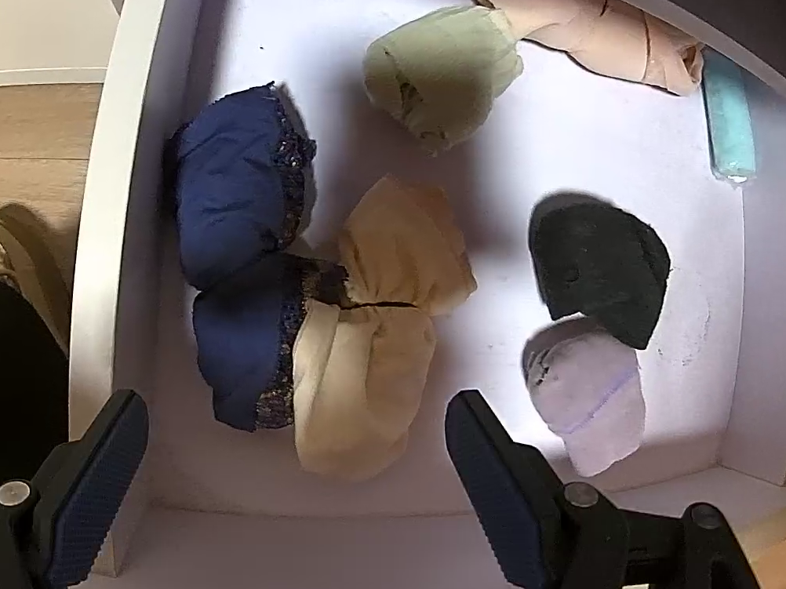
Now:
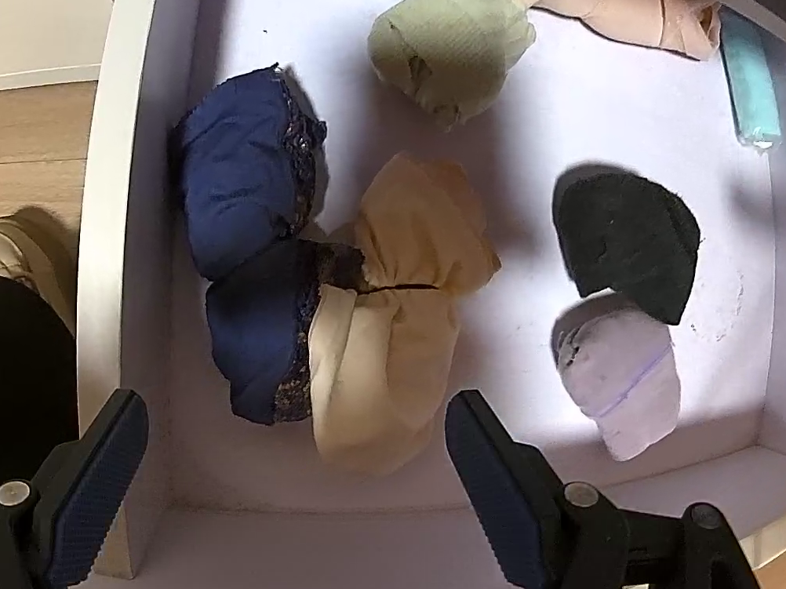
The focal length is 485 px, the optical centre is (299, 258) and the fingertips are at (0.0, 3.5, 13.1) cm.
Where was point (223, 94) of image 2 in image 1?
[220, 109]
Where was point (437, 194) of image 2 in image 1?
[420, 217]
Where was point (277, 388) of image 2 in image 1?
[259, 396]
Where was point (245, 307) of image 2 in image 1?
[233, 317]
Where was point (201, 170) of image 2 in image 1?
[195, 182]
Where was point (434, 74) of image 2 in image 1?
[424, 101]
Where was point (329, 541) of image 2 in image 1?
[306, 545]
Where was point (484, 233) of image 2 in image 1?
[463, 255]
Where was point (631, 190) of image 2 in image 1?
[604, 219]
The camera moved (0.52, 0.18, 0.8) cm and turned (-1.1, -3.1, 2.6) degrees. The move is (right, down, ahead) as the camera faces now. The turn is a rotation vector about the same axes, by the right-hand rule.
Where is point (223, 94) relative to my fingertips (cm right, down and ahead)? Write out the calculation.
Same point in image 1: (220, 109)
Lens distortion: small
Corrected for the turn = (220, 109) rotated by (1.1, 3.1, -2.6) degrees = (239, 103)
Parallax in x = 239 - 223 = 16 px
Pixels from centre = 239 - 299 = -60 px
Depth = (focal length * move right - pixels from centre * move ahead) / parallax = (485 * 0.52 - (-60) * 0.8) / 16 = (252.2 - (-48)) / 16 = 300.2 / 16 = 18.8 cm
Right of the camera ~ -3.1 cm
Down from the camera ~ -6.7 cm
From the fingertips = (right, down, depth) - fingertips = (-3.1, -6.7, 18.8) - (0.0, 3.5, 13.1) = (-3.1, -10.2, 5.7) cm
Would the fingertips close on that exact spot? no
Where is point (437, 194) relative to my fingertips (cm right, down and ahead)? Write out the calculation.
Same point in image 1: (420, 217)
Lens distortion: small
Corrected for the turn = (420, 217) rotated by (1.1, 3.1, -2.6) degrees = (446, 201)
Parallax in x = 446 - 437 = 9 px, too small to triangulate
Estimated depth ~ 18.0 cm
Right of the camera ~ 5.3 cm
Down from the camera ~ -2.5 cm
From the fingertips = (right, down, depth) - fingertips = (5.3, -2.5, 18.0) - (0.0, 3.5, 13.1) = (5.3, -6.0, 4.9) cm
Would the fingertips close on that exact spot? no
